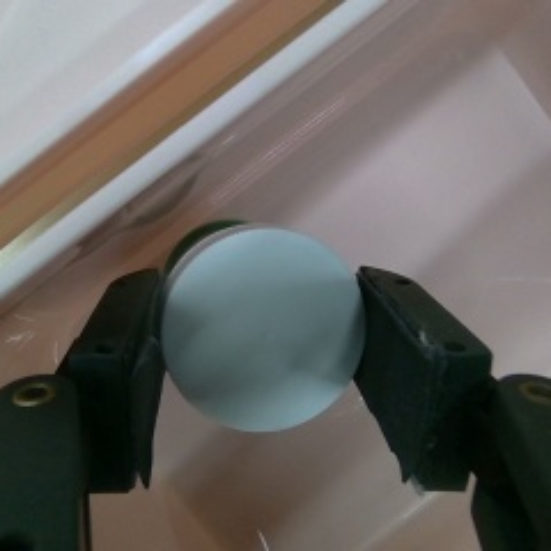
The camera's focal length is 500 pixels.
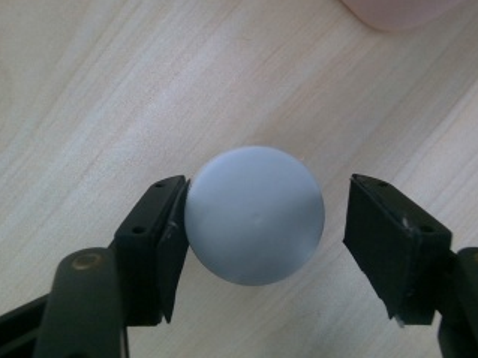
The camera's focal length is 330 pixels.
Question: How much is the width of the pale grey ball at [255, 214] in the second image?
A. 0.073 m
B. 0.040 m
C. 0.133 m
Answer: B.

